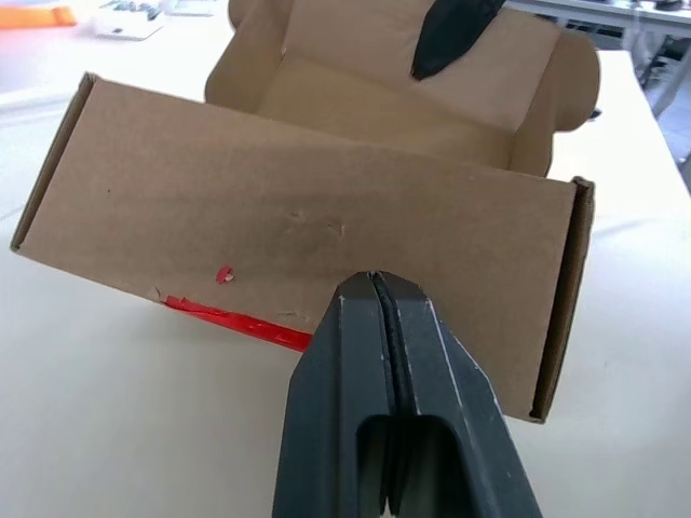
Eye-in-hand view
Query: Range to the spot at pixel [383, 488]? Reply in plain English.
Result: Depth: 6.1 centimetres.
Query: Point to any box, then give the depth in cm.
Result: [302, 233], 11.0 centimetres
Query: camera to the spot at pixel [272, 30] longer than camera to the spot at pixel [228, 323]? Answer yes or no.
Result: yes
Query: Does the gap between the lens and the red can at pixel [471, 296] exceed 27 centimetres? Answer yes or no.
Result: I can't spot any red can.
